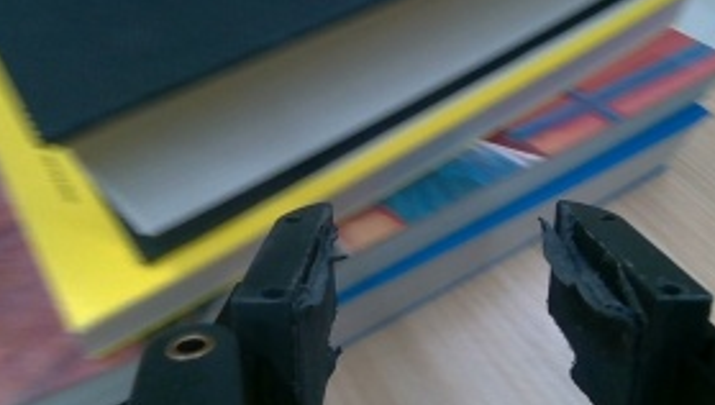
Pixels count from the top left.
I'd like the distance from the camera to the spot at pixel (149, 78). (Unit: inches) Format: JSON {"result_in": 4}
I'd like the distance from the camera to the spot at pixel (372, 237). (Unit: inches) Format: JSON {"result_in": 6}
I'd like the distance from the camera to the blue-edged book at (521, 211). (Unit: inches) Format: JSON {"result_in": 7}
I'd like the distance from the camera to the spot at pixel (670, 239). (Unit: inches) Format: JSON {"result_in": 8}
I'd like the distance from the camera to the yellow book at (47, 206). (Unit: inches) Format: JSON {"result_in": 5}
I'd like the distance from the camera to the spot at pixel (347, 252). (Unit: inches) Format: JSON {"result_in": 6}
